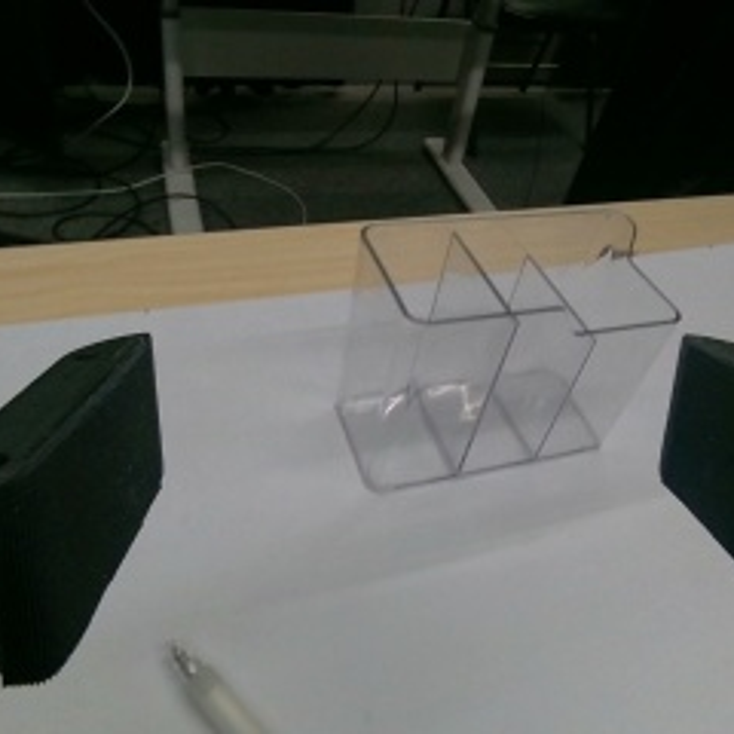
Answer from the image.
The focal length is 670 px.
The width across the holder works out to 13.6 cm.
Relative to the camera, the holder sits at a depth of 23.8 cm.
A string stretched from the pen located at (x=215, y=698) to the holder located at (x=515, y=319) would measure 16.7 cm.
